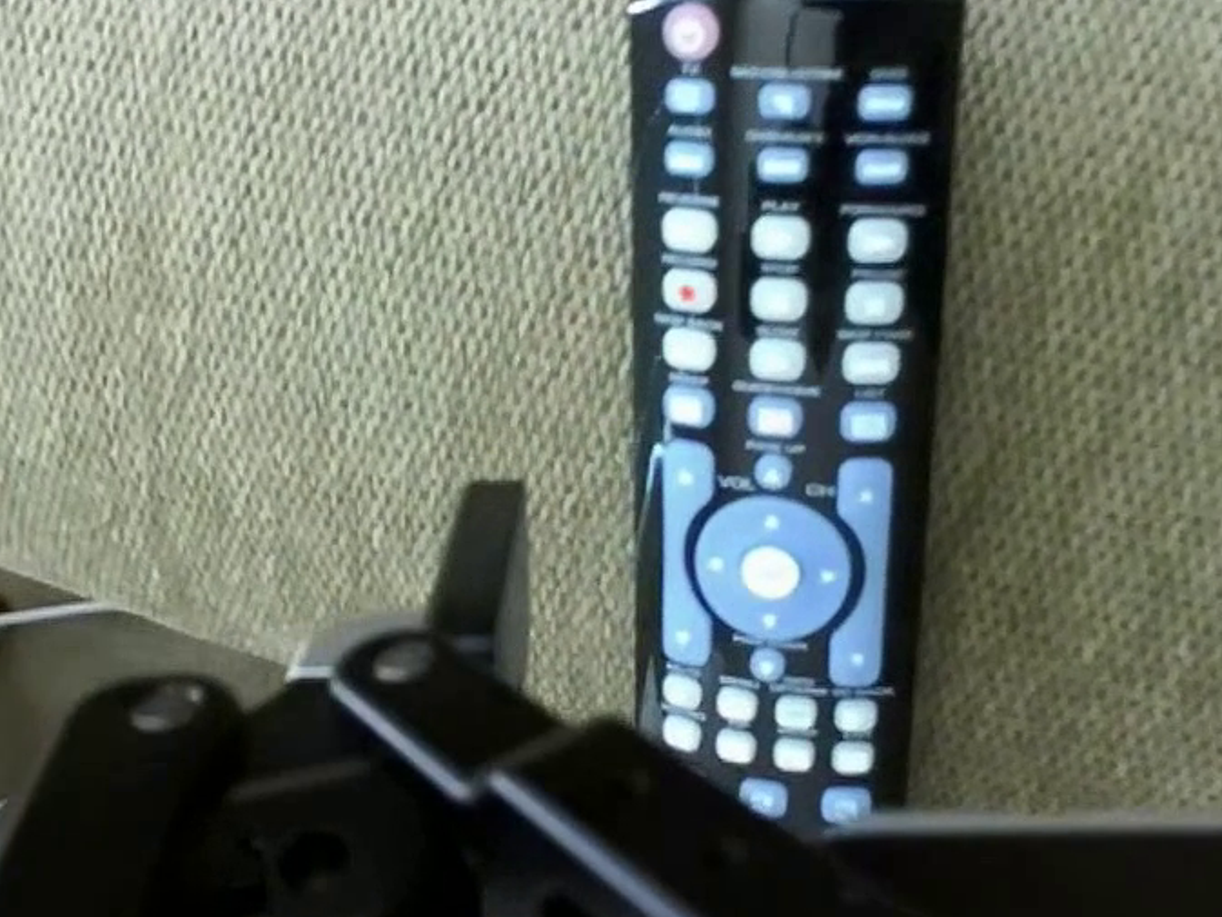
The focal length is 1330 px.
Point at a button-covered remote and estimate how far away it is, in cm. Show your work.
Pixel: (798, 324)
Edges: (633, 353), (938, 368)
Apparent span = √((938 − 633)² + (368 − 353)²) = 305 px
Real span ≈ 4.7 cm
Depth = focal length × real span ÷ apparent span = 1330 × 4.7 ÷ 305 = 20.5 cm
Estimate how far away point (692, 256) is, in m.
0.201
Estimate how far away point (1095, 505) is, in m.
0.227
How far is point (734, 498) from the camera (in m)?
0.212
